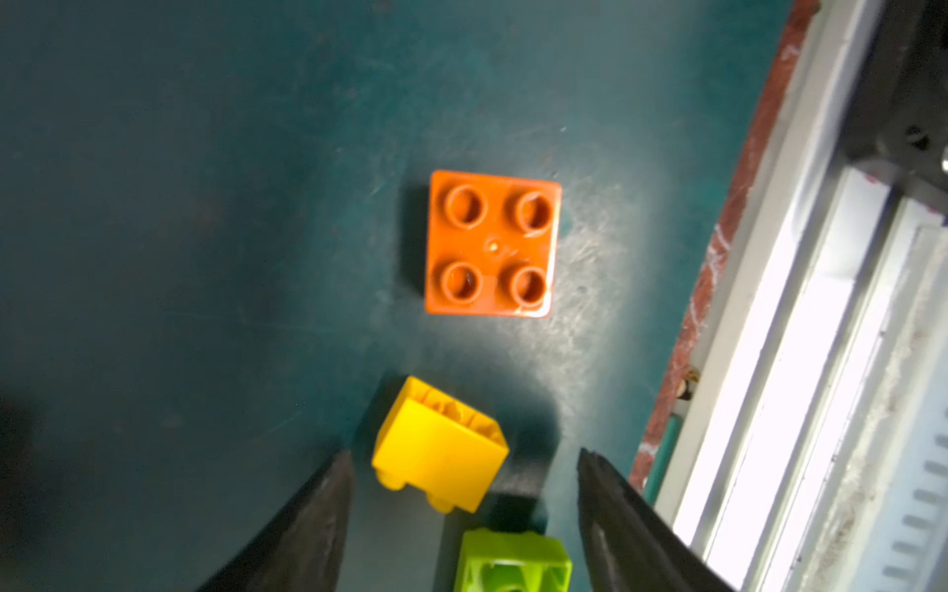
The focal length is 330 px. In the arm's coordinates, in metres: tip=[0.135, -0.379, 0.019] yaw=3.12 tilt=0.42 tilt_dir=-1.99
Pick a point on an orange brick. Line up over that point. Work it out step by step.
Orange brick: at (493, 243)
Where the gripper would land: (469, 474)
Gap right in the image ≈ 0.004 m
Gap up in the image ≈ 0.061 m
Image right, in the arm's axes = (cos(yaw), sin(yaw)) = (cos(3.12), sin(3.12)) = (-1.000, 0.022)
Image up, in the arm's axes = (-sin(yaw), cos(yaw)) = (-0.022, -1.000)
Move = gap right * image right + gap up * image up = 0.004 * (-1.000, 0.022) + 0.061 * (-0.022, -1.000) = (-0.005, -0.061) m
Goal = tip + move = (0.135, -0.379) + (-0.005, -0.061) = (0.130, -0.440) m
Length of the move = sqrt((-0.005)^2 + (-0.061)^2) = 0.061 m
Lined up to begin with (within 0.02 m)? 0.061 >= 0.02, so no
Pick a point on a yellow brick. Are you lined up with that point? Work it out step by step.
Yellow brick: at (441, 440)
Where the gripper would land: (469, 474)
Gap right in the image ≈ -0.008 m
Gap up in the image ≈ 0.014 m
Image right, in the arm's axes = (cos(yaw), sin(yaw)) = (cos(3.12), sin(3.12)) = (-1.000, 0.022)
Image up, in the arm's axes = (-sin(yaw), cos(yaw)) = (-0.022, -1.000)
Move = gap right * image right + gap up * image up = -0.008 * (-1.000, 0.022) + 0.014 * (-0.022, -1.000) = (0.008, -0.014) m
Goal = tip + move = (0.135, -0.379) + (0.008, -0.014) = (0.143, -0.393) m
Length of the move = sqrt(0.008^2 + (-0.014)^2) = 0.016 m
Lined up (within 0.02 m)? 0.016 < 0.02, so yes
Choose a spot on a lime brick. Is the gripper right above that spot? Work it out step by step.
Lime brick: at (512, 561)
Where the gripper would land: (469, 474)
Gap right in the image ≈ 0.013 m
Gap up in the image ≈ -0.025 m
Image right, in the arm's axes = (cos(yaw), sin(yaw)) = (cos(3.12), sin(3.12)) = (-1.000, 0.022)
Image up, in the arm's axes = (-sin(yaw), cos(yaw)) = (-0.022, -1.000)
Move = gap right * image right + gap up * image up = 0.013 * (-1.000, 0.022) + (-0.025) * (-0.022, -1.000) = (-0.012, 0.025) m
Goal = tip + move = (0.135, -0.379) + (-0.012, 0.025) = (0.123, -0.354) m
Length of the move = sqrt((-0.012)^2 + 0.025^2) = 0.028 m
Lined up (within 0.02 m)? 0.028 >= 0.02, so no
